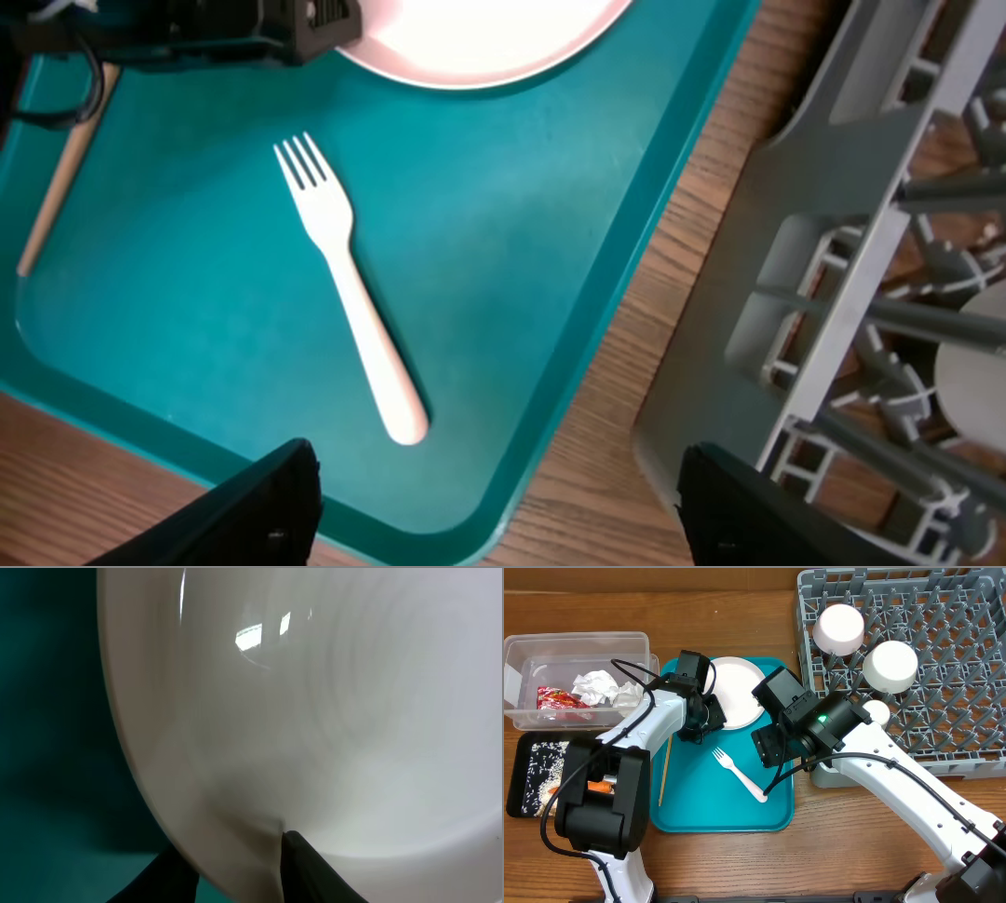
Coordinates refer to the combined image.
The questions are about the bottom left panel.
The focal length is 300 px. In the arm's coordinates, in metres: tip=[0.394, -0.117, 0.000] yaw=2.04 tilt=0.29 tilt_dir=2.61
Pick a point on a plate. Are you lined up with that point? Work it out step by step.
Plate: at (361, 708)
Going straight down, the gripper lands at: (238, 843)
Offset right in the picture ≈ 0.034 m
Offset up in the picture ≈ 0.043 m
Picture right, in the arm's axes = (cos(yaw), sin(yaw)) = (cos(2.04), sin(2.04)) = (-0.452, 0.892)
Picture up, in the arm's axes = (-sin(yaw), cos(yaw)) = (-0.892, -0.452)
Move = offset right × picture right + offset up × picture up = 0.034 × (-0.452, 0.892) + 0.043 × (-0.892, -0.452) = (-0.054, 0.011) m
Goal = tip + move = (0.394, -0.117) + (-0.054, 0.011) = (0.340, -0.106) m
Length of the move = √((-0.054)² + 0.011²) = 0.055 m
Lined up (within 0.02 m)? 0.055 ≥ 0.02, so no
